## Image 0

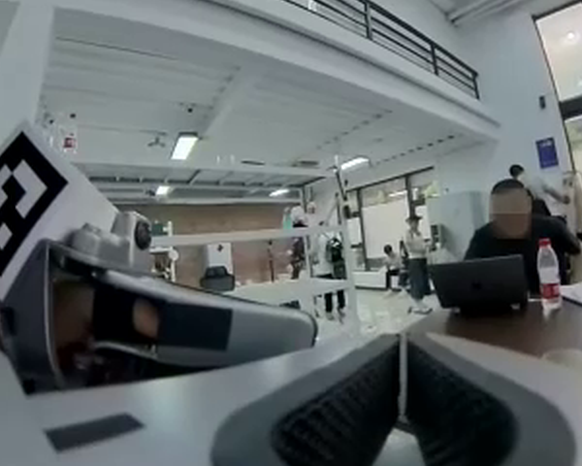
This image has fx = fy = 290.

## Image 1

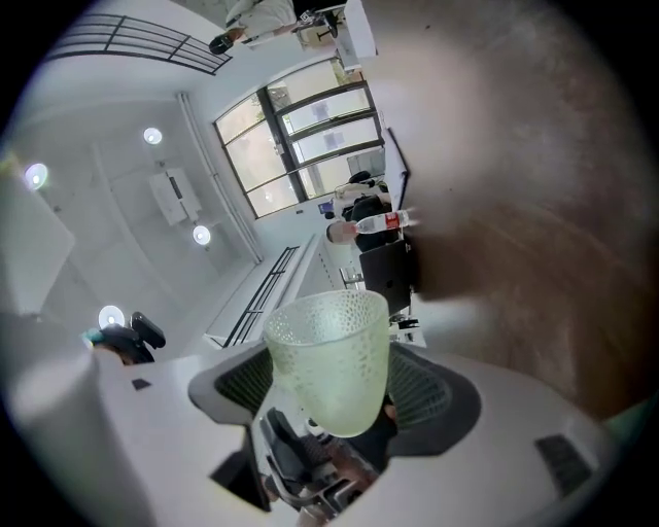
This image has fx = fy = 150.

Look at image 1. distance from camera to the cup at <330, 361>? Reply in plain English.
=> I'd say 0.08 m.
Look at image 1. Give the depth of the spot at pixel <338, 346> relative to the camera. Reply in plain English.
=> The depth is 0.08 m.
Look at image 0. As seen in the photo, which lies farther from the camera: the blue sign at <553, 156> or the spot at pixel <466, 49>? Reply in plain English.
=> My answer is the spot at pixel <466, 49>.
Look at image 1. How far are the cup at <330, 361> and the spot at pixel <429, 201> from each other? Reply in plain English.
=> Just about 0.37 m.
